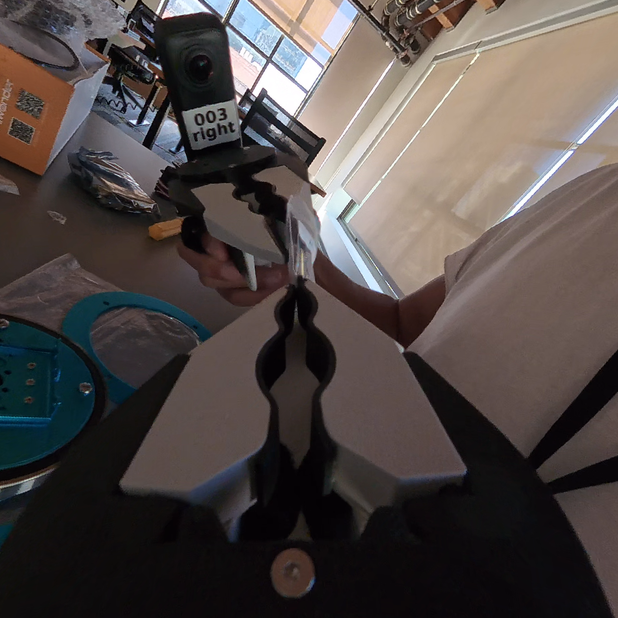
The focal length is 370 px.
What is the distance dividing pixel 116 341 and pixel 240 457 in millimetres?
206

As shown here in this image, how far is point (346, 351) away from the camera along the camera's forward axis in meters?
0.096

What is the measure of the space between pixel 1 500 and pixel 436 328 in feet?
1.125

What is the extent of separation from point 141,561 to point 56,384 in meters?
0.140

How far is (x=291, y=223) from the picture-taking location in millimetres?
173

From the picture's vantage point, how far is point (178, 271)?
366 mm

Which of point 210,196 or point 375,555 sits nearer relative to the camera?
point 375,555

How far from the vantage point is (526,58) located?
3157 mm

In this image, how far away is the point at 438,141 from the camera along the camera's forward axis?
12.404 feet

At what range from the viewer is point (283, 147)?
216.7cm

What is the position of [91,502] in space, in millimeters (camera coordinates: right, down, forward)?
(-37, 33, 60)

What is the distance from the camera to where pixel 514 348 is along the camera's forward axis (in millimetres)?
291

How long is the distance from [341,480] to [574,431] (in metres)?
0.239

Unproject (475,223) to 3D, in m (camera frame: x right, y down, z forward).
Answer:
(1.215, -0.621, 2.729)

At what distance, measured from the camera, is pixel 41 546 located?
0.054 metres

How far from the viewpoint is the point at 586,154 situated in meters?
2.195

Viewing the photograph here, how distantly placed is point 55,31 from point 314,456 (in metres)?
0.568

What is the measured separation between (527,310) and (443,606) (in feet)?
0.993

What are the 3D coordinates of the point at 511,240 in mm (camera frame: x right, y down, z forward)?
(204, -68, 375)
